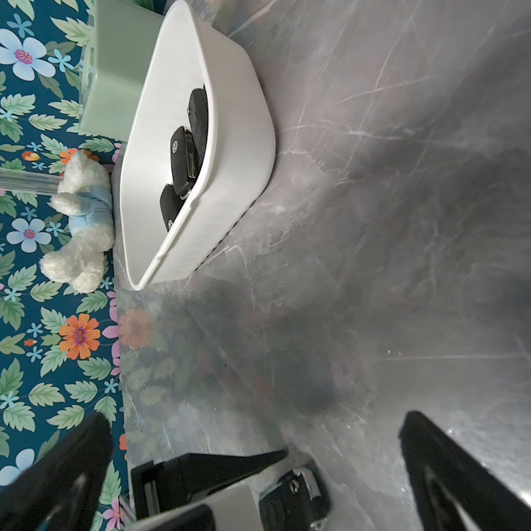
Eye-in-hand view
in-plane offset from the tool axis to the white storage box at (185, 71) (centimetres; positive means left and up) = 6.1, 11.1
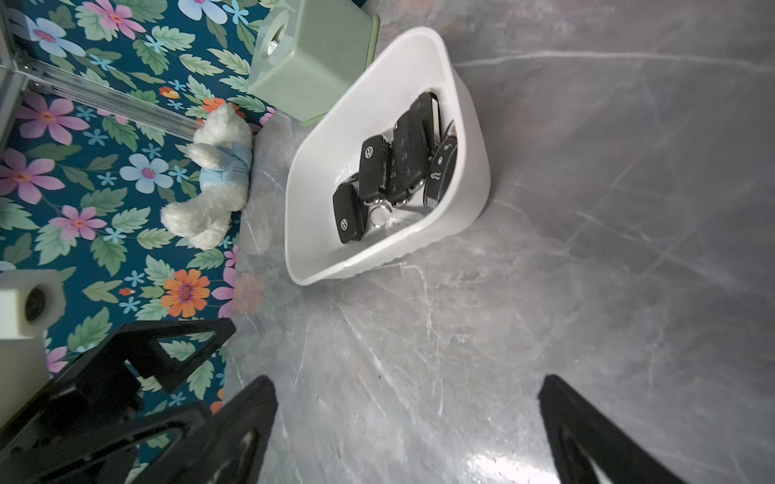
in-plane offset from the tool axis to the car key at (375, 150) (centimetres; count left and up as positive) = 2.6, 3.6
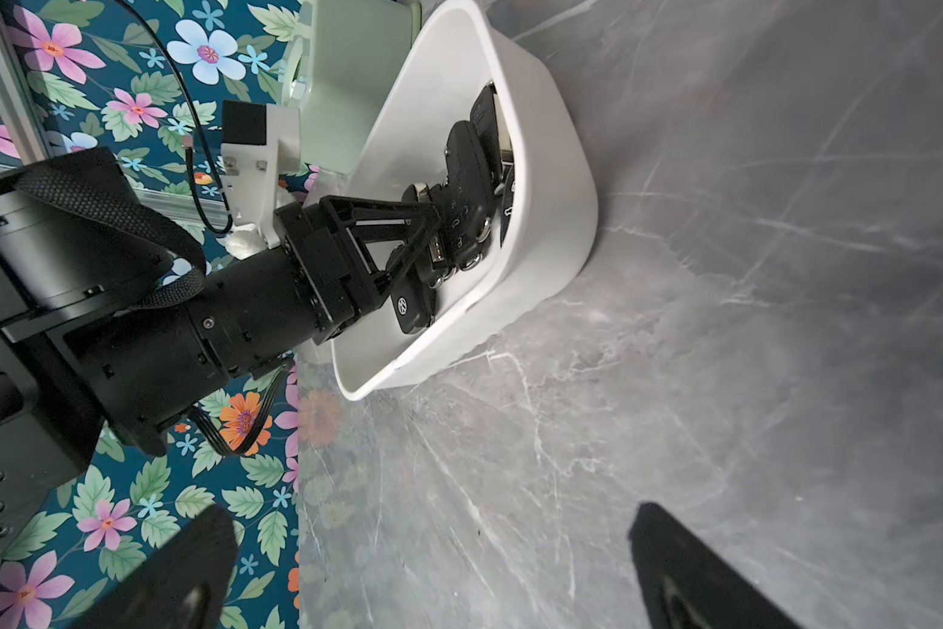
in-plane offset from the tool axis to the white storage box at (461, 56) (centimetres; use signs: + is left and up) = -2.2, 9.7
